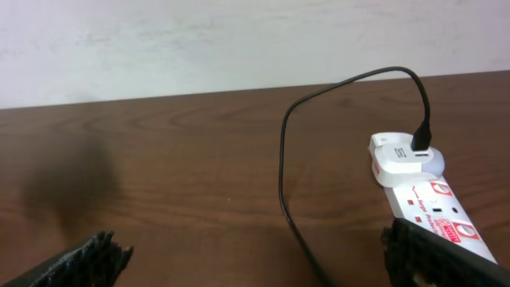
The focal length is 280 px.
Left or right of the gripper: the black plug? right
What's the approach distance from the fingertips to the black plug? About 20.5 cm.
